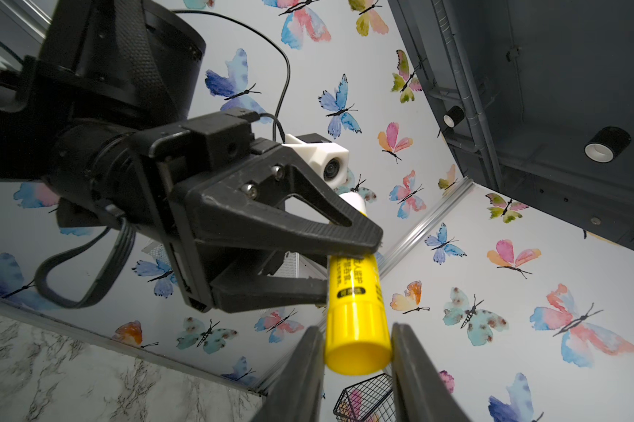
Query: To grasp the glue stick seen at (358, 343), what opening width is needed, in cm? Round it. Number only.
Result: 2
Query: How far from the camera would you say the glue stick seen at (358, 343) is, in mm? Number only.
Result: 77
